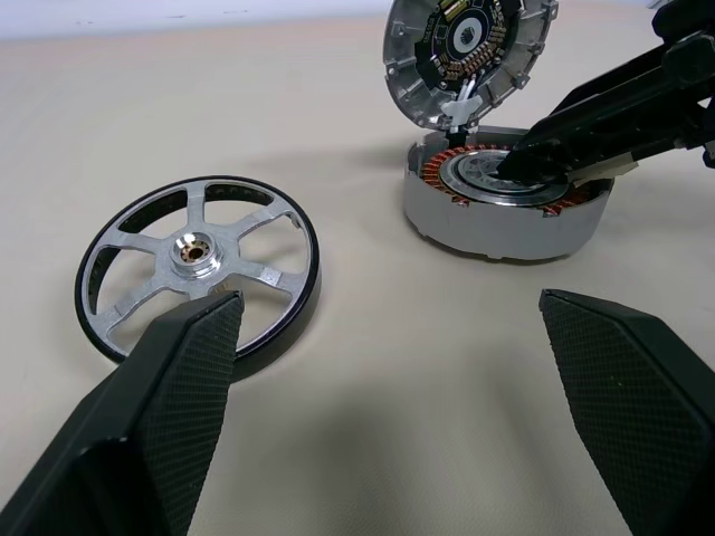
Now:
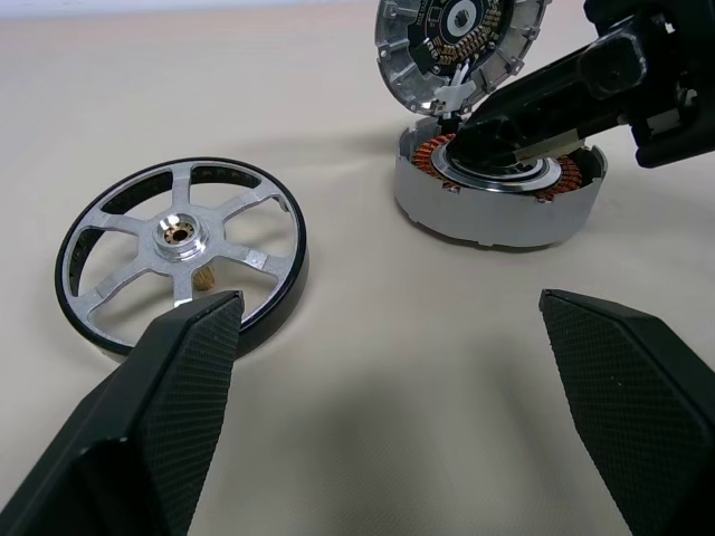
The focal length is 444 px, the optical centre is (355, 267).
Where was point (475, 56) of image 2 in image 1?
[481, 71]
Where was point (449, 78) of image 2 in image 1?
[456, 93]
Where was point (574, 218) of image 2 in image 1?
[583, 230]
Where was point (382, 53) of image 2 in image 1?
[390, 70]
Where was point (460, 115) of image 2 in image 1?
[467, 129]
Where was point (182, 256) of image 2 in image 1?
[198, 274]
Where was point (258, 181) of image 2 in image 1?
[271, 199]
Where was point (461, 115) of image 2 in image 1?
[468, 129]
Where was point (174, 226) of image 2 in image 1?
[190, 244]
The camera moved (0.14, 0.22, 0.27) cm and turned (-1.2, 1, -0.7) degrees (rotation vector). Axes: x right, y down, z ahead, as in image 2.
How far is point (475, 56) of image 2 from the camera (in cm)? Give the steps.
Same point in image 1: (481, 71)
Lens distortion: small
Corrected for the turn = (481, 71) rotated by (1.2, -1, 0.7) degrees = (476, 62)
Disparity in y = 62 - 56 = 6 px, too small to triangulate
Depth by eye ≈ 21.8 cm
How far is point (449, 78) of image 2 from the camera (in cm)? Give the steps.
Same point in image 1: (456, 93)
Lens distortion: small
Corrected for the turn = (456, 93) rotated by (1.2, -1, 0.7) degrees = (451, 84)
Disparity in y = 84 - 78 = 6 px, too small to triangulate
Depth by eye ≈ 22.0 cm
